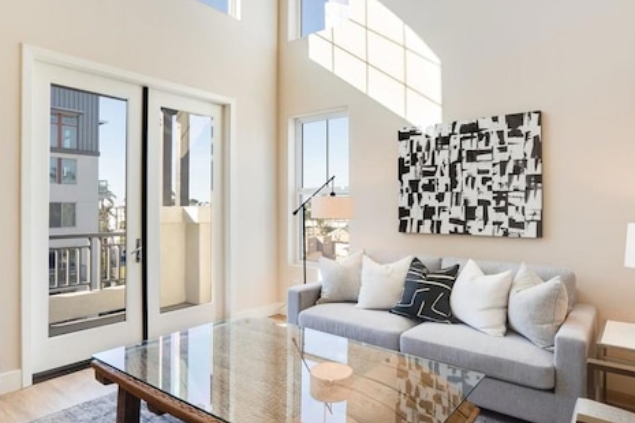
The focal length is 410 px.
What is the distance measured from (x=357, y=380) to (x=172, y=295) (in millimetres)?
2517

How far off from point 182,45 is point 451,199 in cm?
281

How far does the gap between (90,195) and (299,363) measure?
227 centimetres

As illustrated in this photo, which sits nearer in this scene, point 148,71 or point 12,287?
point 12,287

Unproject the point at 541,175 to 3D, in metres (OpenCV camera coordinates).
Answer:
(1.67, -0.27, 3.00)

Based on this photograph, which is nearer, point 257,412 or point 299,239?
point 257,412

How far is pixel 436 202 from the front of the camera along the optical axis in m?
3.52

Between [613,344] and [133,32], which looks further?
[133,32]

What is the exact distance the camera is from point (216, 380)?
1.95 metres

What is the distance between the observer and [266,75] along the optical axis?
466 centimetres

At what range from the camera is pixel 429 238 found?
3.61 metres

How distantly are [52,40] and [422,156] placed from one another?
117 inches

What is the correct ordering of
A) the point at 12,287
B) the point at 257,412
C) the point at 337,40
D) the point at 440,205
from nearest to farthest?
the point at 257,412
the point at 12,287
the point at 440,205
the point at 337,40

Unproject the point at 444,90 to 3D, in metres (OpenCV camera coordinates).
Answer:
(1.10, -1.04, 3.50)

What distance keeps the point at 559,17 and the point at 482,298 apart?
2.14 metres

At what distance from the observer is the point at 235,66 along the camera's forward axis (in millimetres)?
4325

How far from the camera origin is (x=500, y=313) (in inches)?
104

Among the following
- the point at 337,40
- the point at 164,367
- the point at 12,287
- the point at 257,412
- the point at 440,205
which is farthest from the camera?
the point at 337,40

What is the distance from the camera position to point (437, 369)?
2.04 metres

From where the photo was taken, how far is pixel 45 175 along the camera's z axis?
10.1 ft

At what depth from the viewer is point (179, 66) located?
383cm

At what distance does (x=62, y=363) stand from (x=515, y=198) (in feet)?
12.0

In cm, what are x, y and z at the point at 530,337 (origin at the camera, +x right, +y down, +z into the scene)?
(128, 76, 242)
